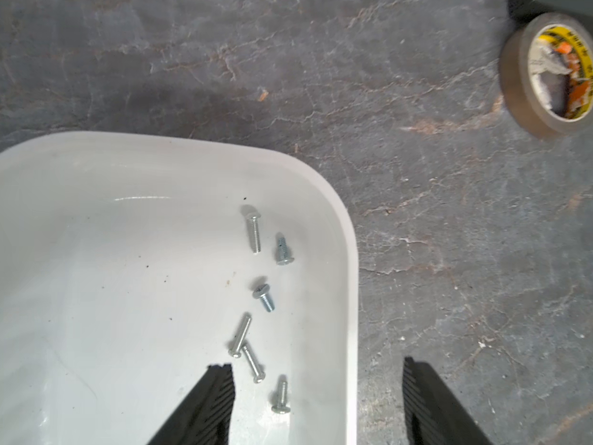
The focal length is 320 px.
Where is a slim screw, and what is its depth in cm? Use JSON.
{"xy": [253, 216], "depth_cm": 20.2}
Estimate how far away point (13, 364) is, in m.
0.148
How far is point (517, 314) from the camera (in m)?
0.261
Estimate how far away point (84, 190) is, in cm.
16.2
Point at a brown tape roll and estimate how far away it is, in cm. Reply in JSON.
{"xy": [553, 39], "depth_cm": 28.0}
